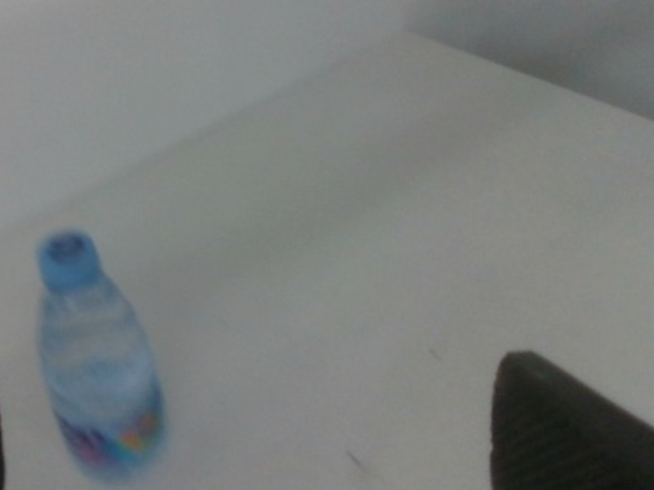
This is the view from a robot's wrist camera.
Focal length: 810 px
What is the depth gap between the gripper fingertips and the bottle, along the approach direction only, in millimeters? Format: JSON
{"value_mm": 278}
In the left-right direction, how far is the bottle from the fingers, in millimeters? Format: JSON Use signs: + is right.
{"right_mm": -70}
